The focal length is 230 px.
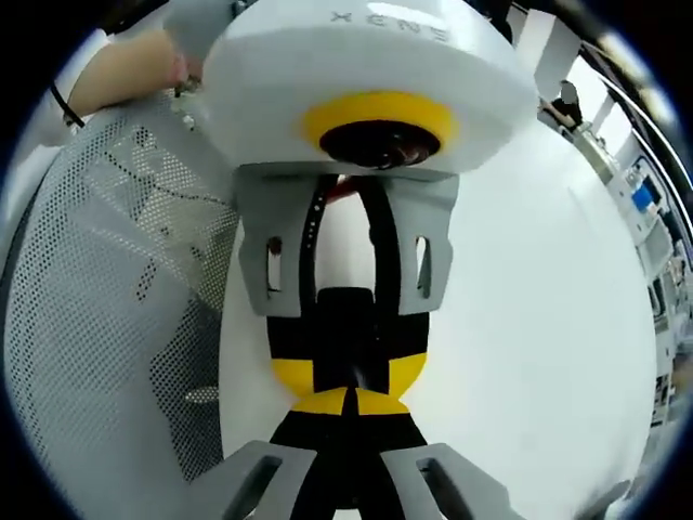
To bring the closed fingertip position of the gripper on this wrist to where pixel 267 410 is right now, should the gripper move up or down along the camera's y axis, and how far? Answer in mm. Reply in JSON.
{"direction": "down", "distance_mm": 30}

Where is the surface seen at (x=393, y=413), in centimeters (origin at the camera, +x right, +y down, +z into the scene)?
(1.8, 5.2, 7.5)

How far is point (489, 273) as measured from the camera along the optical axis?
175 mm

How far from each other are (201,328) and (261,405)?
109 mm

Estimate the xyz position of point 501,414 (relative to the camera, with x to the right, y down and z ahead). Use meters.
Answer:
(0.123, 0.109, 0.127)

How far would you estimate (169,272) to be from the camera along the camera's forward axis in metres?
0.162

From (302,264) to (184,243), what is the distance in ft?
0.529

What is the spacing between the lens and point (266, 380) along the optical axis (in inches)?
5.22

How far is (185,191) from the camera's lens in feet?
0.539

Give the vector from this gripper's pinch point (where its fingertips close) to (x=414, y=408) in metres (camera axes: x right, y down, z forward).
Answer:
(0.033, 0.032, 0.003)

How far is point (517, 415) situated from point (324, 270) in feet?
0.667

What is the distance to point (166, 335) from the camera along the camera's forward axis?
0.502 ft

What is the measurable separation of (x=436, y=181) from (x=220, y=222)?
0.206m

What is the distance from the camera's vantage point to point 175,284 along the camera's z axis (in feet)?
0.549

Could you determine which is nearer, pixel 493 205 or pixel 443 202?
pixel 443 202

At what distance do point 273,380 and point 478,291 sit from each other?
169mm

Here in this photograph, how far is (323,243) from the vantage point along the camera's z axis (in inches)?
6.87

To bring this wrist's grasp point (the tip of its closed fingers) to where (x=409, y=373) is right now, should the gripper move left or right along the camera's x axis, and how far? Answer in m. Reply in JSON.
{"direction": "right", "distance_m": 0.021}

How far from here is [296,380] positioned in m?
0.104

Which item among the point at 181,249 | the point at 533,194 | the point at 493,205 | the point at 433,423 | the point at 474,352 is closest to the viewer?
the point at 433,423

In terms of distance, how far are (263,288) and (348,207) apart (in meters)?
0.124

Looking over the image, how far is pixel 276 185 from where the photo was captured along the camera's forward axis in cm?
7.5

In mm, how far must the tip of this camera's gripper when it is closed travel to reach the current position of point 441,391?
59

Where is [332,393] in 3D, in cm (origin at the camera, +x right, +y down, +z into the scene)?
(-0.7, 5.4, 9.6)

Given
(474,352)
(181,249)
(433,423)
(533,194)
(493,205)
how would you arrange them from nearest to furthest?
(433,423) → (474,352) → (181,249) → (493,205) → (533,194)

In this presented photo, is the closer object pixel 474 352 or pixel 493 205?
pixel 474 352
